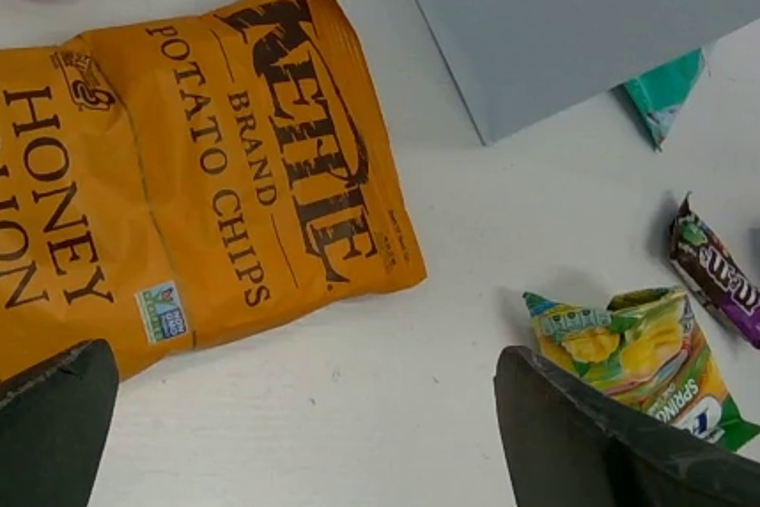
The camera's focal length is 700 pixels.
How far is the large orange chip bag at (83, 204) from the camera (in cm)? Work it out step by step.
Actual size ≈ 14.0 cm
Edge pixels: (46, 49), (124, 375)
Apparent size = √((124 - 46)² + (375 - 49)²) = 335 px
Depth = focal length × actual size / apparent size = 700 × 14.0 / 335 = 29.3 cm
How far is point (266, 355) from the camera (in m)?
0.359
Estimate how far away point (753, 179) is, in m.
0.595
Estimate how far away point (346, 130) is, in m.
0.362
